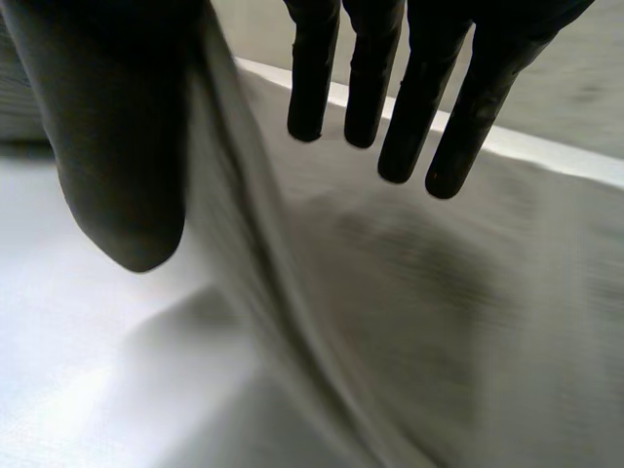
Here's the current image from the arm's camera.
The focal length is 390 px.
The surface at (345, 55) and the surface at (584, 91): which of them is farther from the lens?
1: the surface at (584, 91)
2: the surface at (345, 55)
2
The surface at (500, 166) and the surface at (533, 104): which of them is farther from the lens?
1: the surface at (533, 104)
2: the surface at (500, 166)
1
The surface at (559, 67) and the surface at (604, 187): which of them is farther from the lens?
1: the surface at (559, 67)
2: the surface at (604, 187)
1
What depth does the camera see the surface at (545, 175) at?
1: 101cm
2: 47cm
2
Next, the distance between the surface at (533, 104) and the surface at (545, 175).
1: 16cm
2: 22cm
1
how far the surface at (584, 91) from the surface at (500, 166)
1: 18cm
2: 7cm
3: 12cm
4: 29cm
1
